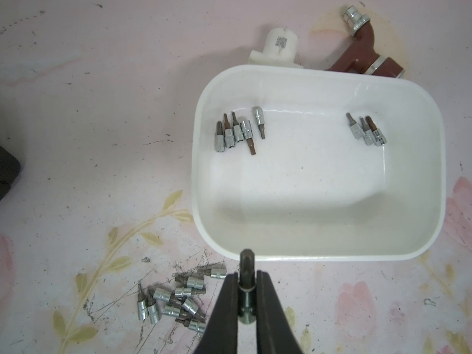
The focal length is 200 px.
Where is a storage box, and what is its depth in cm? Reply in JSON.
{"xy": [304, 214], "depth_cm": 24.5}
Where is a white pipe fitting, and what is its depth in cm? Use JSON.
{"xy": [280, 46], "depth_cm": 21.3}
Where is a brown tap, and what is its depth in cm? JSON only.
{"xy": [362, 57], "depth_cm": 23.7}
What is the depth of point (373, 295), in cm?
25.3
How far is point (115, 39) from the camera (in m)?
0.23
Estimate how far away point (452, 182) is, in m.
0.27
